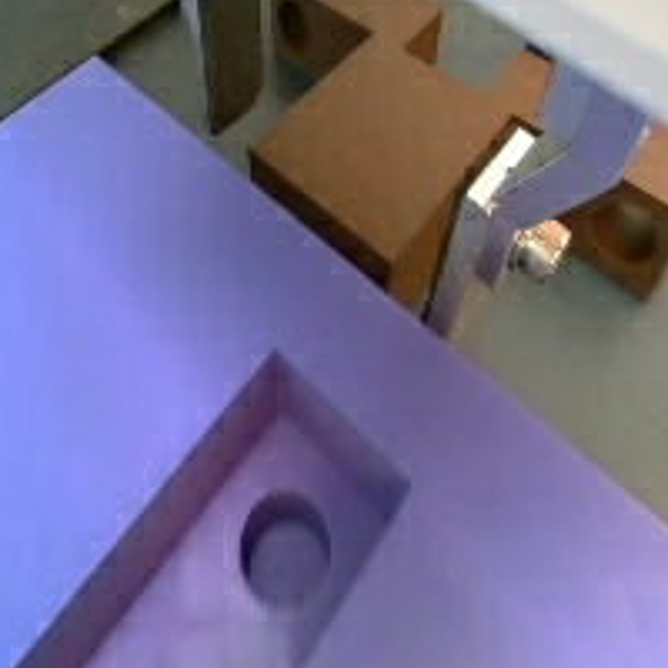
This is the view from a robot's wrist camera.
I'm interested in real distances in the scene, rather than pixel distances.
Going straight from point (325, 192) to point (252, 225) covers 1.8 in.
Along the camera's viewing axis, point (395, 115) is 7.1 in out.
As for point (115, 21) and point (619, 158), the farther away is point (115, 21).
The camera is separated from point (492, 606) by 3.4 in.
